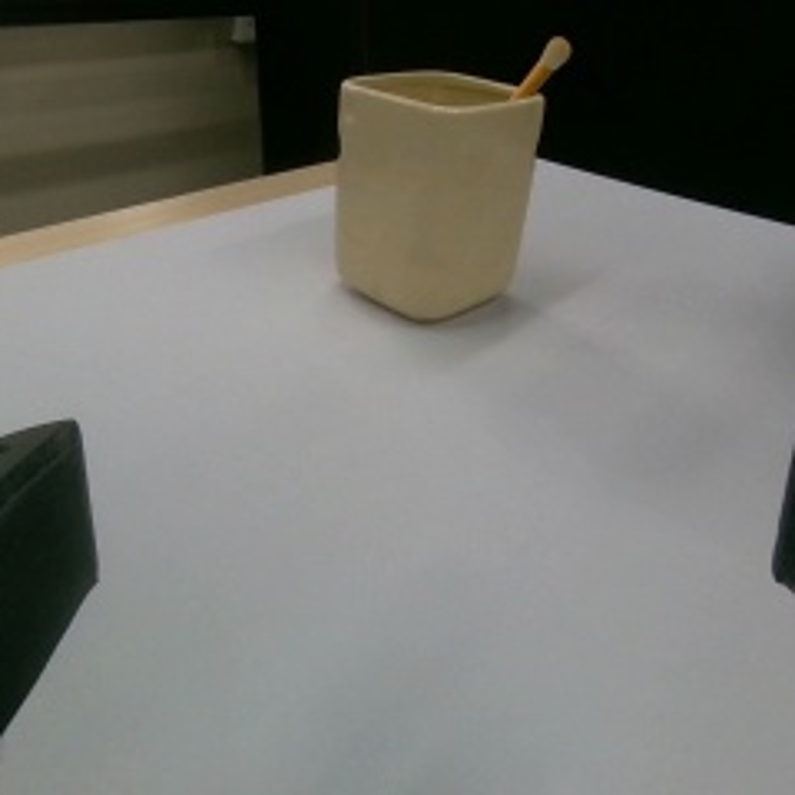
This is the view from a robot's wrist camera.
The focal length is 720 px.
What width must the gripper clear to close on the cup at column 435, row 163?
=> 3.9 inches
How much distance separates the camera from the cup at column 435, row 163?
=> 13.0 inches
